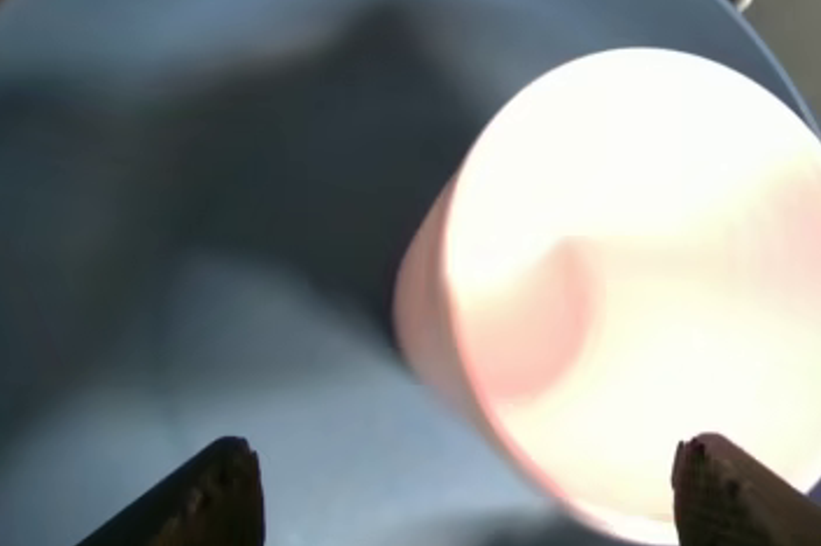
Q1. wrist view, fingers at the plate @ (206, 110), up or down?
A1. I'd say up.

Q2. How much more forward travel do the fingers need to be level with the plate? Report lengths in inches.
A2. Approximately 3.9 inches.

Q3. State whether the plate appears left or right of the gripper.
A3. Pretty sure it's left.

